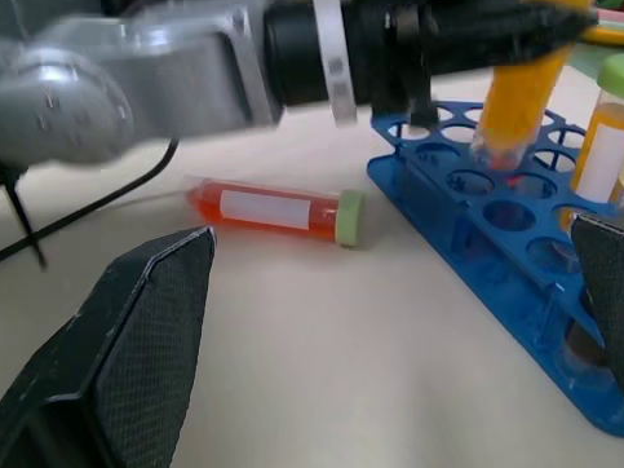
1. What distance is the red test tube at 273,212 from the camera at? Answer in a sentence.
The estimated depth of the red test tube at 273,212 from the camera is 303 mm.
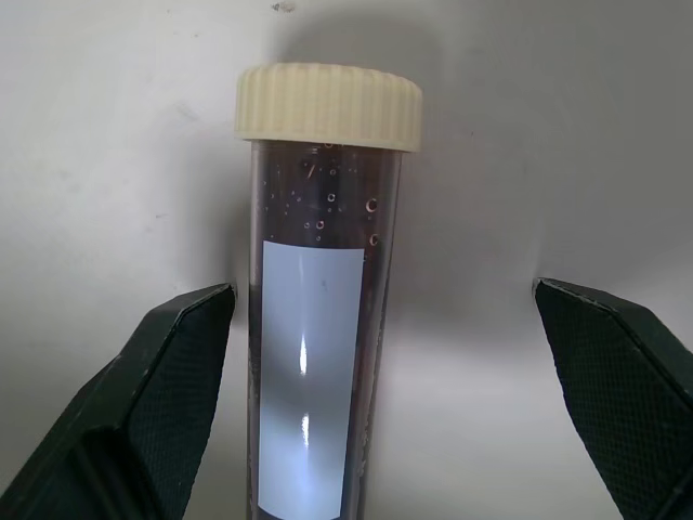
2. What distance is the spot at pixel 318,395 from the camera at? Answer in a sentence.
The estimated depth of the spot at pixel 318,395 from the camera is 83 mm.
